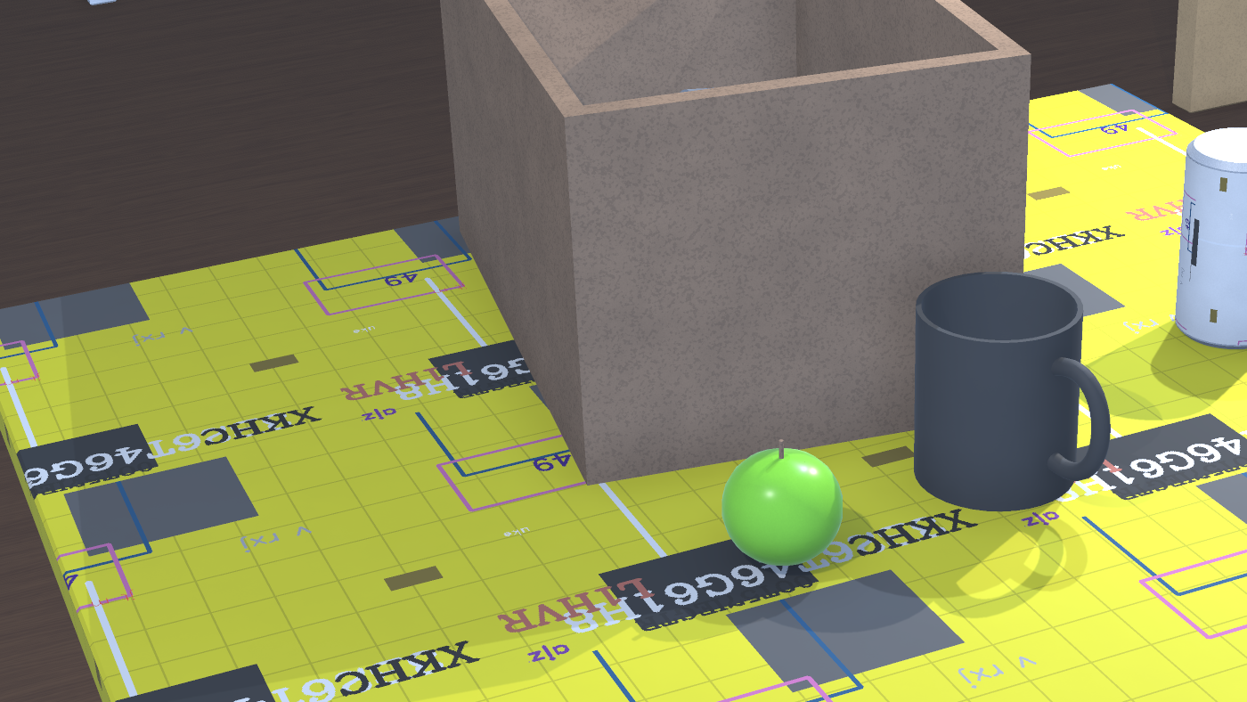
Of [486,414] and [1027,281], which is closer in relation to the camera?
[1027,281]

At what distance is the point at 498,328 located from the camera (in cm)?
147.0

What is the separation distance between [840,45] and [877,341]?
29.4 cm

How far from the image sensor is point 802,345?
127.9cm

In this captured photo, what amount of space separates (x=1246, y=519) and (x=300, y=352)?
0.593 metres

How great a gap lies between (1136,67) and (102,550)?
3.012 meters

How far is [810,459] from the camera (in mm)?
1185

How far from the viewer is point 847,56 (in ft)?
4.917

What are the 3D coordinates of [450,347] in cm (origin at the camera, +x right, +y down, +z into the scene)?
(-11.0, -0.2, 144.8)

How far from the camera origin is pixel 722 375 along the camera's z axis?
1275 mm

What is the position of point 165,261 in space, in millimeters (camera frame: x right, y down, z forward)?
(-682, -133, 3401)

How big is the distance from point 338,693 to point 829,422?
1.131 feet

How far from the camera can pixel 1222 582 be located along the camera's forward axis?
116.4cm

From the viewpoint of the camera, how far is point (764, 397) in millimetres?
1288

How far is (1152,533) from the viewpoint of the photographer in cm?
121.0

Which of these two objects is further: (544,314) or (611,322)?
(544,314)

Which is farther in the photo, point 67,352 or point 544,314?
point 67,352
